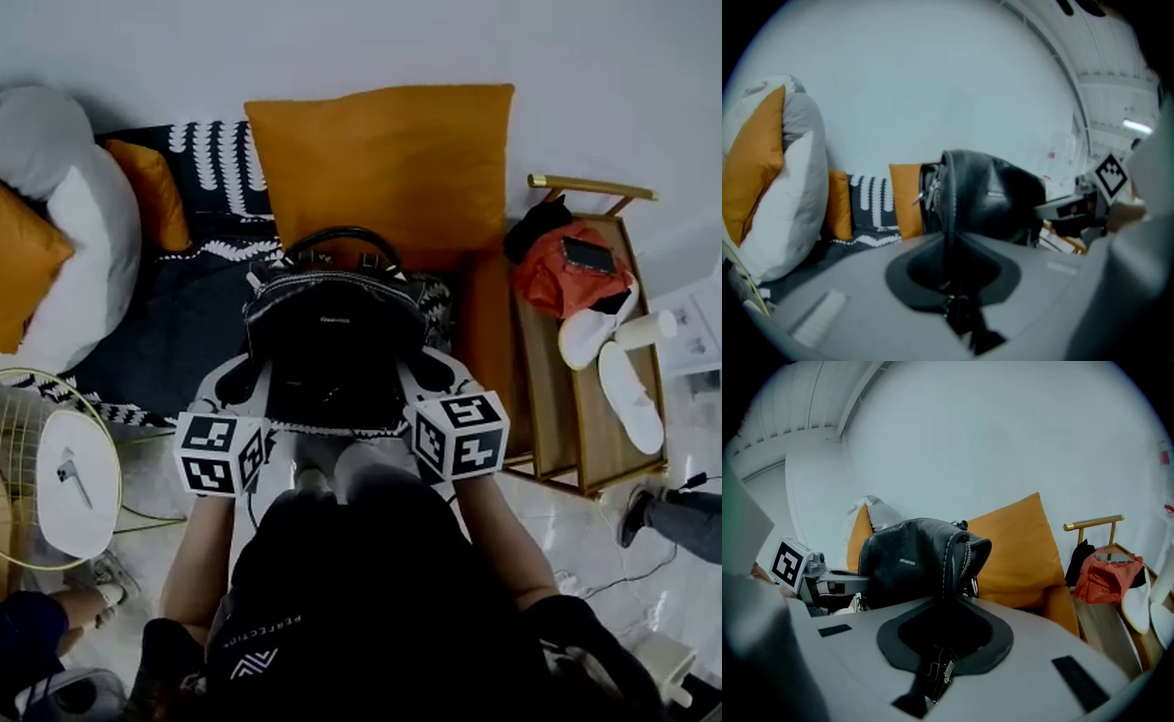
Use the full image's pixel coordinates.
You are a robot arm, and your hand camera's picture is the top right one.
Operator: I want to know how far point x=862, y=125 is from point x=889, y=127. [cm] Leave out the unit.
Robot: 14.2
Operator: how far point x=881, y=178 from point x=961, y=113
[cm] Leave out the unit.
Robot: 58.7
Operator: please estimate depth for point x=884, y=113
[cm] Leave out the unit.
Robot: 43.1
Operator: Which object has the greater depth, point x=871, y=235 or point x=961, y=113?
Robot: point x=961, y=113
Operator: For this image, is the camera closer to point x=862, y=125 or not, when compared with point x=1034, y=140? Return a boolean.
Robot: True
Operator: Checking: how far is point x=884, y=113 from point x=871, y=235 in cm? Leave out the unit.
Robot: 62.1
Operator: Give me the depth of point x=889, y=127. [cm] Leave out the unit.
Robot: 46.4
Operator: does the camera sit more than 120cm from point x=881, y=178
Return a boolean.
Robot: False
